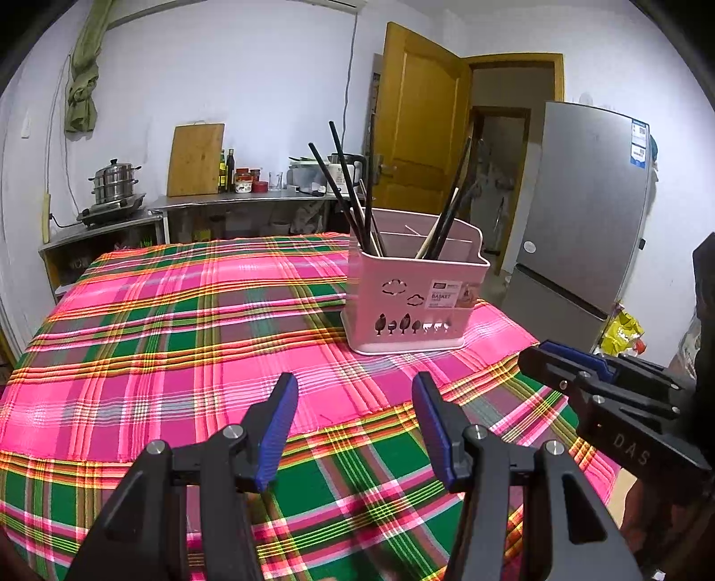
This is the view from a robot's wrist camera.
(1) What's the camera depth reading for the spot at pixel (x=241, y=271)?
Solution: Roughly 429 mm from the viewpoint.
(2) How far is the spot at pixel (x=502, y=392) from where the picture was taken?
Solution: It's 251 mm away.
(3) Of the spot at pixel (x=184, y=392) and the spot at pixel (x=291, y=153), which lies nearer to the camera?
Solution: That's the spot at pixel (x=184, y=392).
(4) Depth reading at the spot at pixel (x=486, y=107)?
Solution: The spot at pixel (x=486, y=107) sits about 2298 mm away.
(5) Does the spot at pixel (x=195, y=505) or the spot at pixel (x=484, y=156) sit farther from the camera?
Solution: I think the spot at pixel (x=484, y=156).
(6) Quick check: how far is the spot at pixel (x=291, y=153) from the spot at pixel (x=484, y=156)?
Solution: 2772 mm or so.
